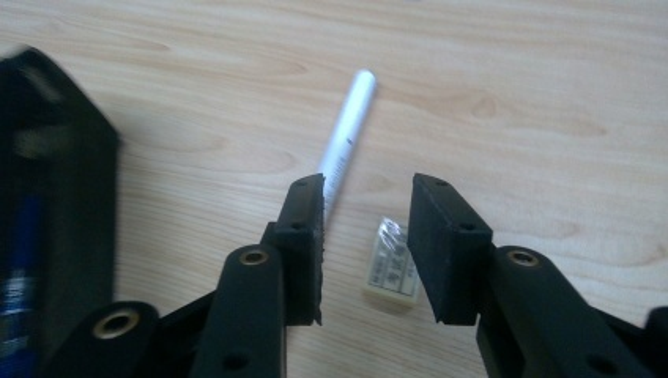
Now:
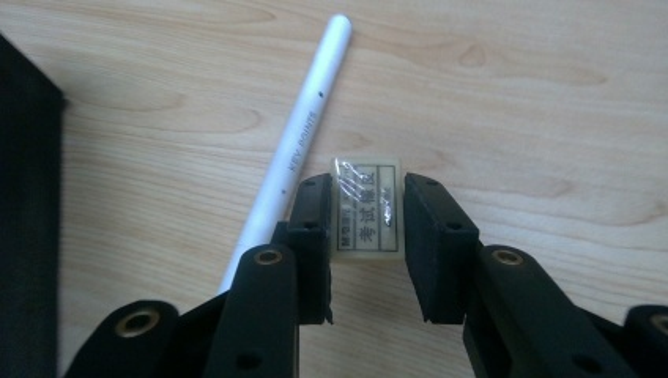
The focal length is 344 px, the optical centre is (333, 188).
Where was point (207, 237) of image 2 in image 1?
hidden
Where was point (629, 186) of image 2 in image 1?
[631, 230]
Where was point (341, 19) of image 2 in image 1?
[366, 73]
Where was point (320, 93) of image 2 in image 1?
[348, 139]
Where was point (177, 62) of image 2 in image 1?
[219, 108]
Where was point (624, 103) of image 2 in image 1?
[624, 153]
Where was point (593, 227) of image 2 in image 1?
[598, 267]
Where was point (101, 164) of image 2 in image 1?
[151, 199]
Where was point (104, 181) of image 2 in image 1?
[154, 215]
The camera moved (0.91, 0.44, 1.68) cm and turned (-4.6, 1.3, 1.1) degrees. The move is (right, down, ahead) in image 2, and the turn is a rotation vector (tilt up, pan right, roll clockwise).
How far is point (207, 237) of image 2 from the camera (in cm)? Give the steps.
Same point in image 1: hidden, so can't triangulate
Depth ≈ 13.8 cm
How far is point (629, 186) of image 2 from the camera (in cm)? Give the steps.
Same point in image 1: (631, 230)
Lens distortion: small
Without the rotation = (631, 230) rotated by (4.6, -1.3, -1.1) degrees = (616, 196)
Shift in x = 616 − 629 = -13 px
Pixels from centre = 616 − 333 = 283 px
Depth = (focal length × move right − pixels from centre × move ahead) / shift = (344 × 0.91 − 283 × 1.68) / (-13) = (313.04 − 475.44) / (-13) = -162.4 / (-13) = 12.5 cm
